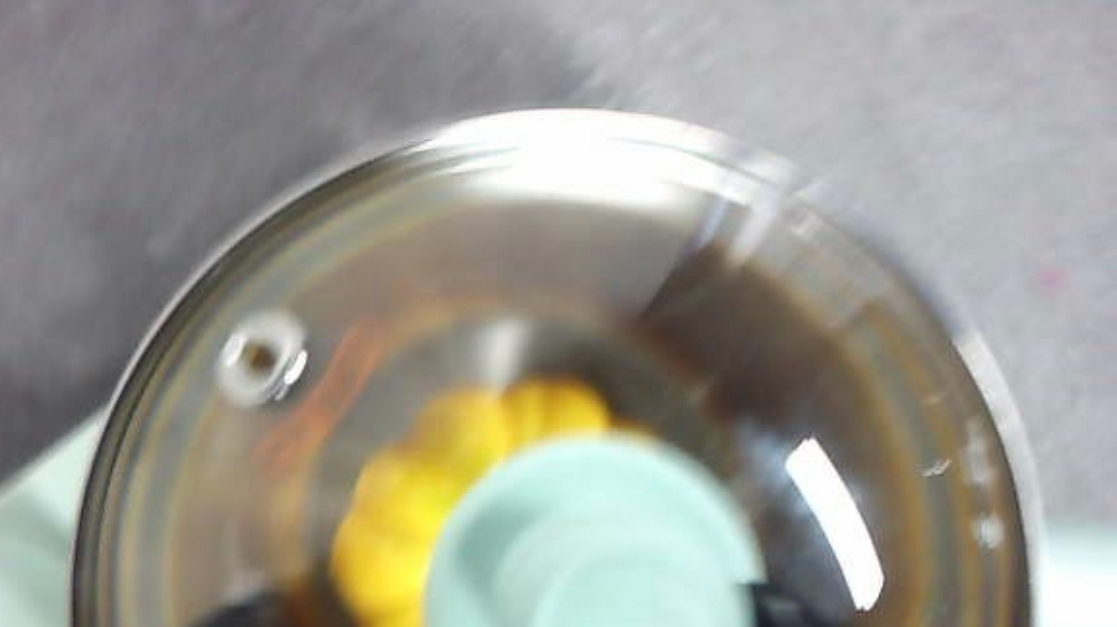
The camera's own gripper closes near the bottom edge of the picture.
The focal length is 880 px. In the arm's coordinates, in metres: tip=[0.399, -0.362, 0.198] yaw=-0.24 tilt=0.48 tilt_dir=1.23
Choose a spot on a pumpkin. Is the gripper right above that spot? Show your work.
Pumpkin: pixel (386, 527)
Going straight down, the gripper lands at: (519, 612)
Offset right in the picture ≈ -0.023 m
Offset up in the picture ≈ 0.012 m
Picture right, in the arm's axes = (cos(yaw), sin(yaw)) = (cos(-0.24), sin(-0.24)) = (0.971, -0.238)
Picture up, in the arm's axes = (-sin(yaw), cos(yaw)) = (0.238, 0.971)
Move = offset right × picture right + offset up × picture up = -0.023 × (0.971, -0.238) + 0.012 × (0.238, 0.971) = (-0.019, 0.017) m
Goal = tip + move = (0.399, -0.362) + (-0.019, 0.017) = (0.380, -0.345) m
Length of the move = √((-0.019)² + 0.017²) = 0.025 m
Lined up (within 0.02 m)? 0.025 ≥ 0.02, so no
